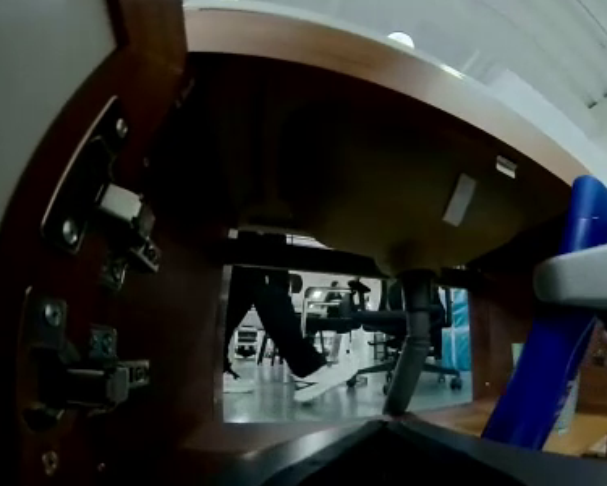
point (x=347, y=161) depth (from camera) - 25 cm
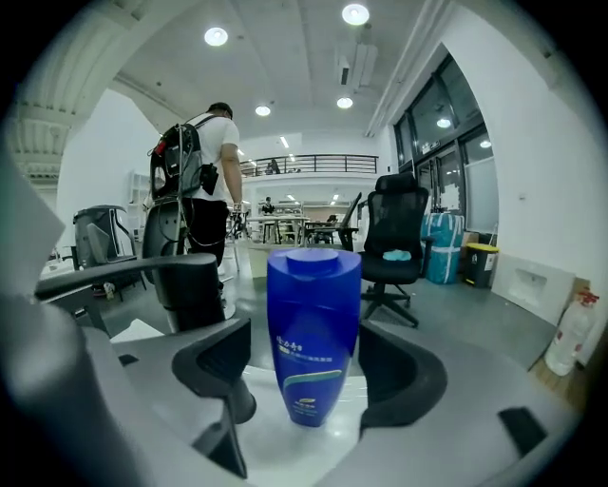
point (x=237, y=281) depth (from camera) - 168 cm
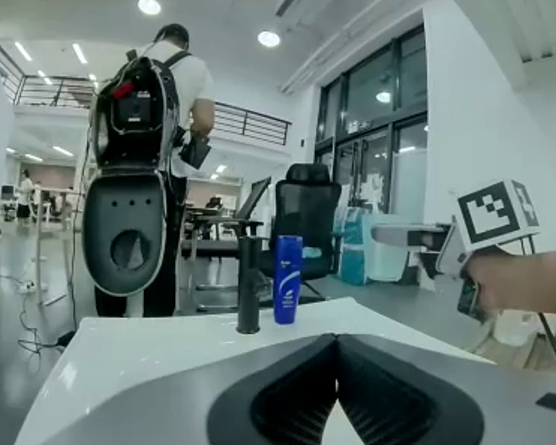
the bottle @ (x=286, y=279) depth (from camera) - 44 cm
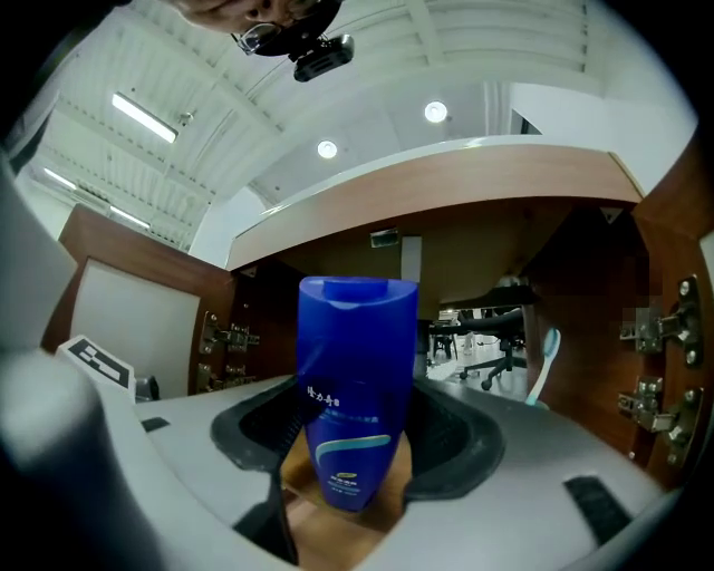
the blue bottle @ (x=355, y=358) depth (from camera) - 6 cm
